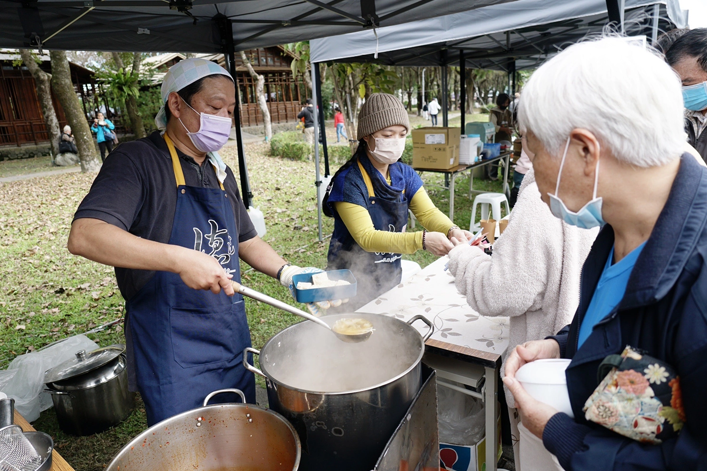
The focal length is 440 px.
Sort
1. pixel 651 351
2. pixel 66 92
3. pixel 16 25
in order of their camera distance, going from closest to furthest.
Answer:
pixel 651 351
pixel 16 25
pixel 66 92

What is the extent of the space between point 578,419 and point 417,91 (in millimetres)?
44800

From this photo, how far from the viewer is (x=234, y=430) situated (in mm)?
1391

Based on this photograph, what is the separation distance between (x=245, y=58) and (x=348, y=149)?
18.3ft

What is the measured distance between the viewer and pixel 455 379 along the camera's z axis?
2.09 m

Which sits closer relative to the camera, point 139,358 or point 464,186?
point 139,358

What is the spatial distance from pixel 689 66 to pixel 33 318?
622cm

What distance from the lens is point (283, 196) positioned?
33.0ft

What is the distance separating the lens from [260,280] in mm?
5631

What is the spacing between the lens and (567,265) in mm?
1524

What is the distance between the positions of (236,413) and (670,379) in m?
1.14

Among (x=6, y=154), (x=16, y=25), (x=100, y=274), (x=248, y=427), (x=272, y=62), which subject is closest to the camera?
(x=248, y=427)

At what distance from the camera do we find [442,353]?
205 cm

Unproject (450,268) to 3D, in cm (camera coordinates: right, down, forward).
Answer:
(40, 13, 180)

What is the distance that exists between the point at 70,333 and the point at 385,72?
5.98 metres

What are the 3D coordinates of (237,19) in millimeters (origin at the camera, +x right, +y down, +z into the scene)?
(-962, -1798, 3642)

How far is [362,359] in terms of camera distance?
1.96 meters

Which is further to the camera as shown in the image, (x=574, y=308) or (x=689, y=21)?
(x=689, y=21)

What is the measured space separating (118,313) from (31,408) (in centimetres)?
172

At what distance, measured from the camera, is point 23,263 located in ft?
21.4

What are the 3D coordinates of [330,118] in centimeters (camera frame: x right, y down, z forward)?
(-166, -859, 3212)

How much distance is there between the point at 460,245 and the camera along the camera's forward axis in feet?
6.01

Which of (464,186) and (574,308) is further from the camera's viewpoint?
(464,186)
